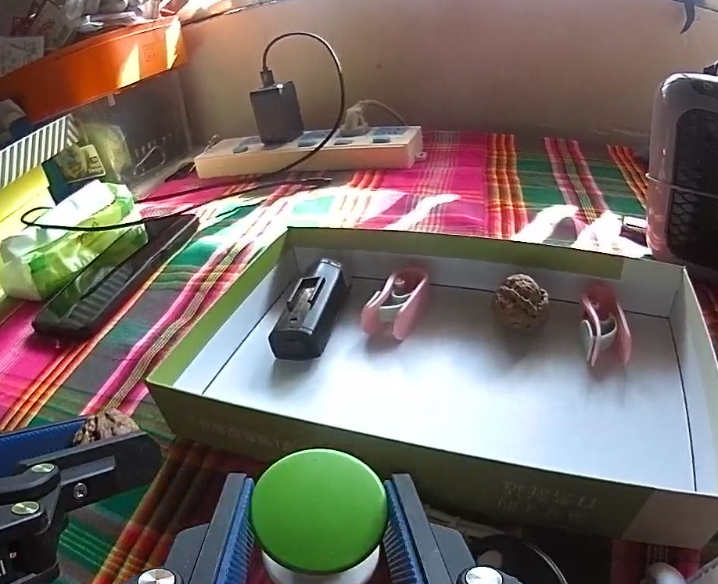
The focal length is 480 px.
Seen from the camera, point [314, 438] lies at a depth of 16.5 centimeters.
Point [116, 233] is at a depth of 39.6 centimeters.
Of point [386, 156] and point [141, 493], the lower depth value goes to point [141, 493].
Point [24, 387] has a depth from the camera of 25.9 centimeters.
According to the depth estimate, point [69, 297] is 33.1 centimeters from the camera.
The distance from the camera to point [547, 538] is 14.9 centimeters.
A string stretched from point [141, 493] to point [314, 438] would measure 9.1 centimeters.
